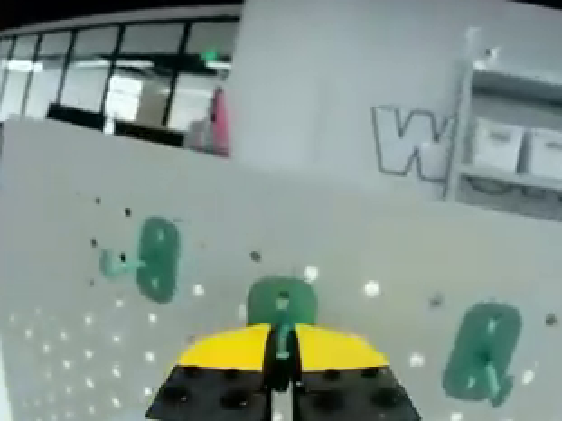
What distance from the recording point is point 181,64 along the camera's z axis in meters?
3.327

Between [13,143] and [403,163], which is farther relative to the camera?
[403,163]

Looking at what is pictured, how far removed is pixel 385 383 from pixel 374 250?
7.6 centimetres

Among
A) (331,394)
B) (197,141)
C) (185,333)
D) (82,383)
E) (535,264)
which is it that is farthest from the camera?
(197,141)

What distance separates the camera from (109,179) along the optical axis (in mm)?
200

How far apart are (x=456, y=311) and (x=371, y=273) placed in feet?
0.126

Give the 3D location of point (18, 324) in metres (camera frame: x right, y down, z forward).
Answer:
(-0.215, 0.105, 0.256)

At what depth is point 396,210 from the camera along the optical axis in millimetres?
144

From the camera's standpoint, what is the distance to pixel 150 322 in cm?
19.4

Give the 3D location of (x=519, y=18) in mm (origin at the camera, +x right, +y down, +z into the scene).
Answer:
(1705, -1277, 2066)

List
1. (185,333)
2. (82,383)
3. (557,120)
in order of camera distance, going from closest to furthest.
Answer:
(185,333) → (82,383) → (557,120)

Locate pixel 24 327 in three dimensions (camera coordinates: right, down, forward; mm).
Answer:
(-206, 105, 253)

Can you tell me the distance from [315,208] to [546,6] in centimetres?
300.1

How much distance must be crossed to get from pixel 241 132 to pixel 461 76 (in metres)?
1.645

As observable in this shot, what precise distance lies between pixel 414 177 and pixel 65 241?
2.463 m

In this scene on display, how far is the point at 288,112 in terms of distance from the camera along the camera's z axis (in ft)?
8.848

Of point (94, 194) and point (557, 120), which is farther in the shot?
point (557, 120)

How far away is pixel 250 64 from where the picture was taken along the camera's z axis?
275.5cm

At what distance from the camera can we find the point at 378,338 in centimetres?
15.0

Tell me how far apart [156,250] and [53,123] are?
0.401 feet

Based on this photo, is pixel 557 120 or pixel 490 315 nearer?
pixel 490 315

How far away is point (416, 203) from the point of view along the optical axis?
0.464 feet

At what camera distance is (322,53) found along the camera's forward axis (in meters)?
2.598
